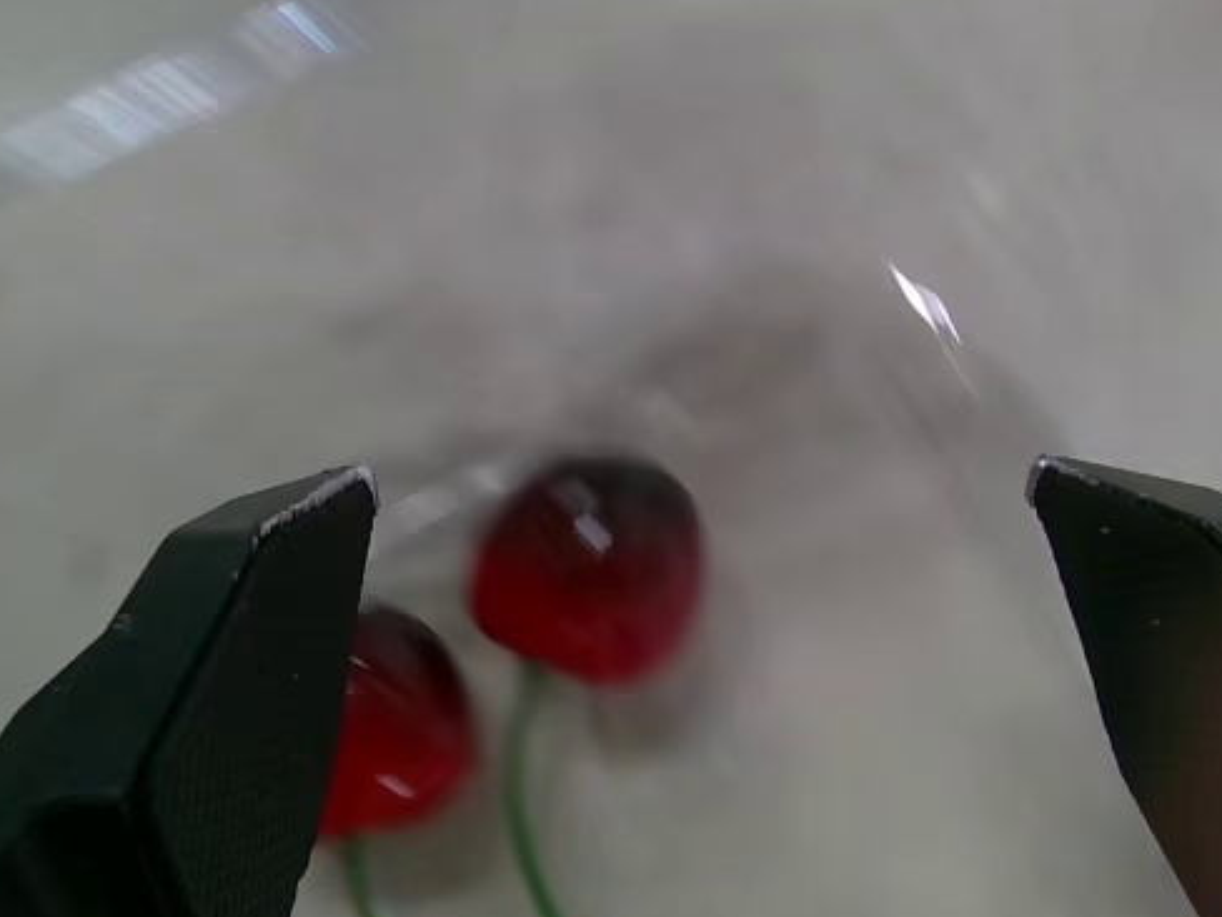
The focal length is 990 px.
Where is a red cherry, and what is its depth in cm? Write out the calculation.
Location: (587, 569)
Opposite edges: (553, 665), (634, 463)
Size in the image = sqrt((634 - 553)^2 + (665 - 463)^2) = 218 px
Real size ≈ 2.7 cm
Depth = focal length * real size / size in the image = 990 * 2.7 / 218 = 12.3 cm
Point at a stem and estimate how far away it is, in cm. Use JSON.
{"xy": [354, 858], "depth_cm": 13.0}
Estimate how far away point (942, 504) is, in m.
0.143
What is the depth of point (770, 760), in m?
0.134
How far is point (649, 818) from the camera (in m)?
0.132
